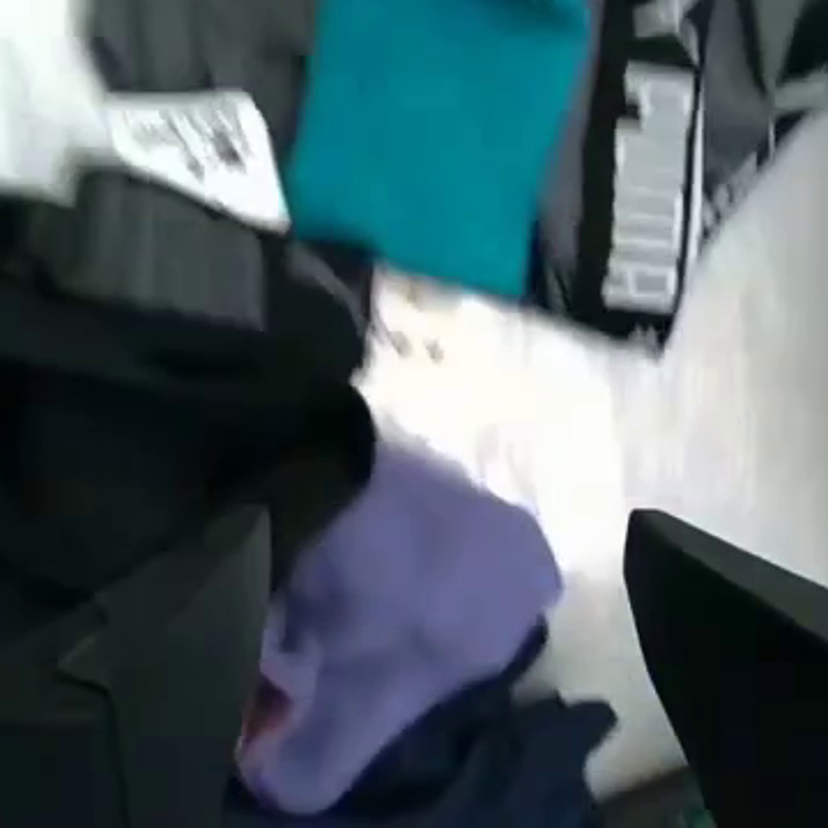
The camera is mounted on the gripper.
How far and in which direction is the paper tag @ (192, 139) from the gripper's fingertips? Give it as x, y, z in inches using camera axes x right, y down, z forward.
(-2.7, -4.0, 4.4)
